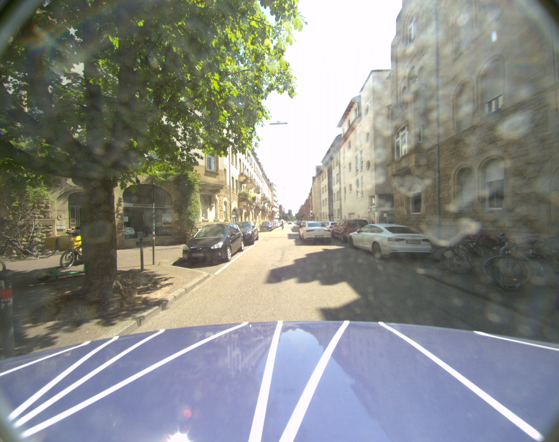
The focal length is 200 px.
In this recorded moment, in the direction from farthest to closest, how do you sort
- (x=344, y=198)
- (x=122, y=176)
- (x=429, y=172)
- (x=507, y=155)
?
(x=344, y=198) > (x=429, y=172) > (x=507, y=155) > (x=122, y=176)

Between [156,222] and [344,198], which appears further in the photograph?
[344,198]

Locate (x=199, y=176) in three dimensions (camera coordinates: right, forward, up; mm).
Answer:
(-6212, 15043, 3588)

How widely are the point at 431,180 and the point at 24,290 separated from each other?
16.6 meters

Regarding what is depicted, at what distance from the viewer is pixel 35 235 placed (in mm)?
8606

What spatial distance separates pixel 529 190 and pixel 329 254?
7.27m

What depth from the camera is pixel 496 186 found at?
8340 millimetres

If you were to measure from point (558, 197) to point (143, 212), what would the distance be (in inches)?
724

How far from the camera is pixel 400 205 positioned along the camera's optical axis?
14.2 meters

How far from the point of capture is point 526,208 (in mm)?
6716

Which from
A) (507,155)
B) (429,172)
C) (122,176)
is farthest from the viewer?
(429,172)

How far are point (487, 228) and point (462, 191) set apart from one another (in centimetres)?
218

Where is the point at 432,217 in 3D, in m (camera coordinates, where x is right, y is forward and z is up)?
(8.58, 11.13, 0.32)

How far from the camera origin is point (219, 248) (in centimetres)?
754

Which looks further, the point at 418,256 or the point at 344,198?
the point at 344,198

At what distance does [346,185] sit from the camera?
88.1ft

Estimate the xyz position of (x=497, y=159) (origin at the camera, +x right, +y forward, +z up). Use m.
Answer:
(8.43, 7.62, 2.47)

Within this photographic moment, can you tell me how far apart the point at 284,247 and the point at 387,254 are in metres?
6.10

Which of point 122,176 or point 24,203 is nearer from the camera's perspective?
point 122,176

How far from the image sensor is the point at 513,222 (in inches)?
281

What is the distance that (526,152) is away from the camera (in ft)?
21.9

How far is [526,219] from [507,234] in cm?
83

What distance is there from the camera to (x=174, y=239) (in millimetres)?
13499
